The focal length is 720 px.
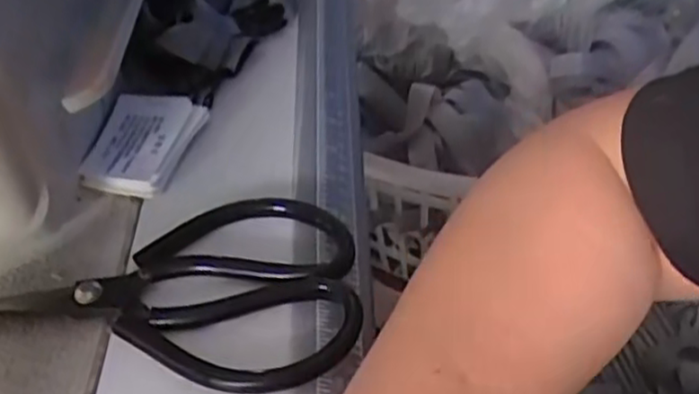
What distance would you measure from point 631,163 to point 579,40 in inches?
17.72

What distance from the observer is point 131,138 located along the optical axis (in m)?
0.40

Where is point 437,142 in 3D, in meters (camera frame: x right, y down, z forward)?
(0.078, -0.048, 0.630)

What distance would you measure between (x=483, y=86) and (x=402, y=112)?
3.47 inches

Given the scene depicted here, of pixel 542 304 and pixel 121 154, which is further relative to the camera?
pixel 121 154

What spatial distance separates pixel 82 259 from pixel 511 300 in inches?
8.24

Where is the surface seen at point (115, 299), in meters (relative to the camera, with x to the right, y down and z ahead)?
(-0.105, 0.046, 0.321)

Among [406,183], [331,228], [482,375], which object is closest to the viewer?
[482,375]

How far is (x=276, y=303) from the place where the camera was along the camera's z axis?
1.068ft

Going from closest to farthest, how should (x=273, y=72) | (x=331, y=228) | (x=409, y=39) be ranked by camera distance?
(x=331, y=228) → (x=273, y=72) → (x=409, y=39)

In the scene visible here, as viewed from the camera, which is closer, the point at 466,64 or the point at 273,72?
the point at 273,72

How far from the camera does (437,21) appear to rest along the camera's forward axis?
28.76 inches

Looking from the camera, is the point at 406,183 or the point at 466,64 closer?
the point at 406,183

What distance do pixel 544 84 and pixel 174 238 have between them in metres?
0.43

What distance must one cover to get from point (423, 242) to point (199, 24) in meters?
0.31

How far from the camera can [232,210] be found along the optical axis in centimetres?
36.5

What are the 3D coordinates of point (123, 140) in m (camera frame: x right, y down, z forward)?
(-0.125, -0.031, 0.396)

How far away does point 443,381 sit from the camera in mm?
246

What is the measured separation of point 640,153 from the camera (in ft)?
0.94

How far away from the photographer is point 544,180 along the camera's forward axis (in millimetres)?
301

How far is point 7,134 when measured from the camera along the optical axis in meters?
0.30

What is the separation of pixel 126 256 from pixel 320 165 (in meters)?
0.12

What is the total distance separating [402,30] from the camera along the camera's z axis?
810mm
